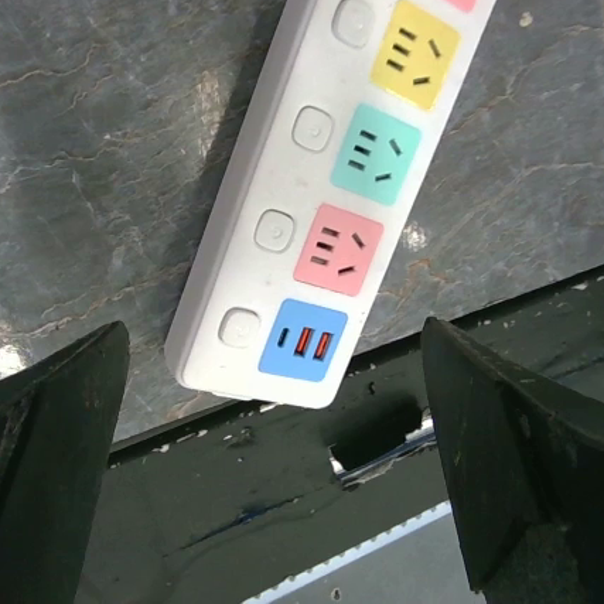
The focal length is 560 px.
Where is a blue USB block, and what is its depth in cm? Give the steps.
Position in the image: (307, 331)
Endpoints: (289, 377), (316, 306)
Span in the image = √((316 - 289)² + (377 - 306)²) = 76 px
Actual span ≈ 3.3 cm
Distance = focal length · actual span / span in the image = 560 · 3.3 / 76 = 24.3 cm
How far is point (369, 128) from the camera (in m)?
0.22
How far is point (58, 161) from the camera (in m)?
0.21
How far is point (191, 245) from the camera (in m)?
0.24
